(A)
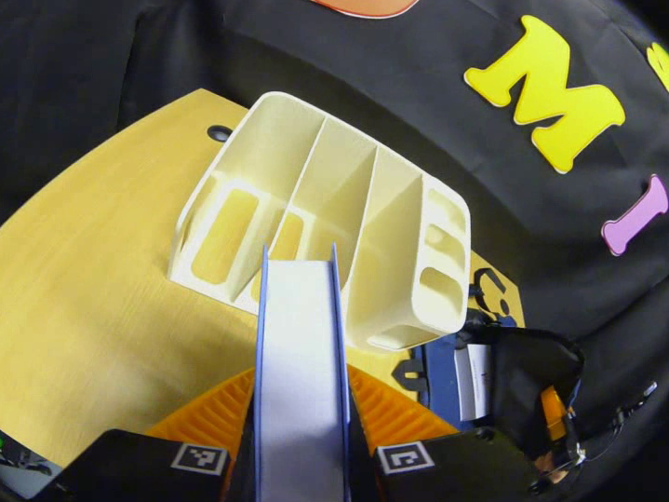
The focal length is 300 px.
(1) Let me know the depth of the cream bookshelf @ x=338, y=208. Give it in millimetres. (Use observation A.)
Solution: 428 mm
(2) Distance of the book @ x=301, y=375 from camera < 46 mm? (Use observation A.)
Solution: nope
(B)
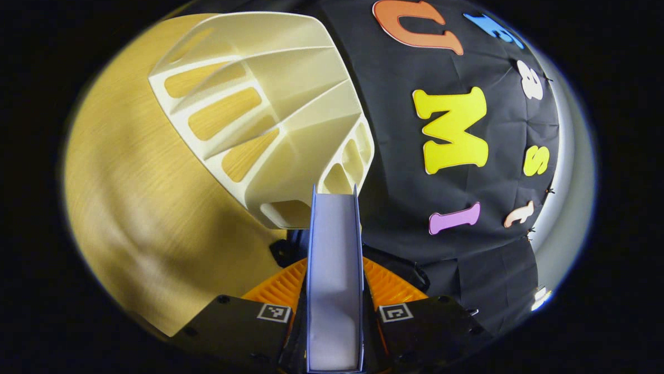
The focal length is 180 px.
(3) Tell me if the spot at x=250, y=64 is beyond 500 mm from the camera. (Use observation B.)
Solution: nope
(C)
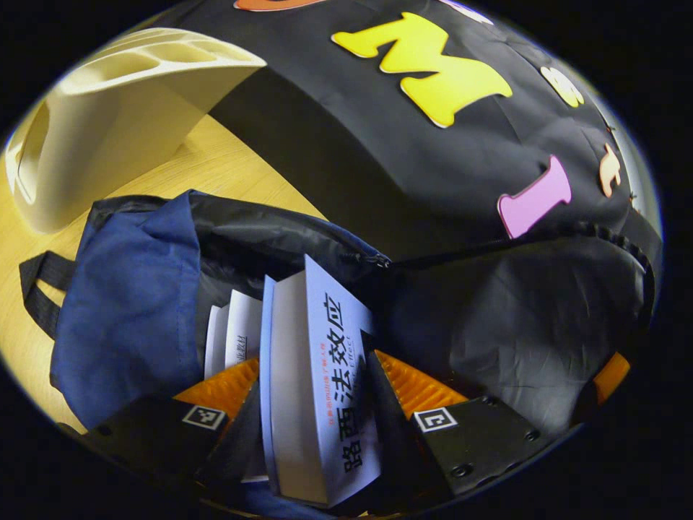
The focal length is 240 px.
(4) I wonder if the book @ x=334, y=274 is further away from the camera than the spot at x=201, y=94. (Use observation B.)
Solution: nope
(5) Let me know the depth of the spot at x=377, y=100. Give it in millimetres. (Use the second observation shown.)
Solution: 472 mm
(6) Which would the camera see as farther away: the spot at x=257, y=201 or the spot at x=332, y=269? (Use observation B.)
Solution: the spot at x=257, y=201
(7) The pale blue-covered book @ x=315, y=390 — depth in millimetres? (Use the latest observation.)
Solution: 80 mm
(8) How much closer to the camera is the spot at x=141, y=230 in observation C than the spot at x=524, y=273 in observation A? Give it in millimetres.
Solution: 666 mm
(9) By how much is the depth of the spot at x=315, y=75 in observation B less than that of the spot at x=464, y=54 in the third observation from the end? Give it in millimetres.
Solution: 147 mm
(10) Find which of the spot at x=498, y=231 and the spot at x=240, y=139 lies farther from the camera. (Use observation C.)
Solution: the spot at x=498, y=231
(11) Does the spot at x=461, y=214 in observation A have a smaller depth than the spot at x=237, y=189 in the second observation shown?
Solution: nope
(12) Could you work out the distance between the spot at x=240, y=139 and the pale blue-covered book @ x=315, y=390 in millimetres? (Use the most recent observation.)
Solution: 503 mm
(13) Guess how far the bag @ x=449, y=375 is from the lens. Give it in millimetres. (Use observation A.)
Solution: 423 mm
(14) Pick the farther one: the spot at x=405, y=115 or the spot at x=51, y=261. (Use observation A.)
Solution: the spot at x=405, y=115
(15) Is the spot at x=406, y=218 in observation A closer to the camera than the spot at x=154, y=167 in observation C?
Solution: nope
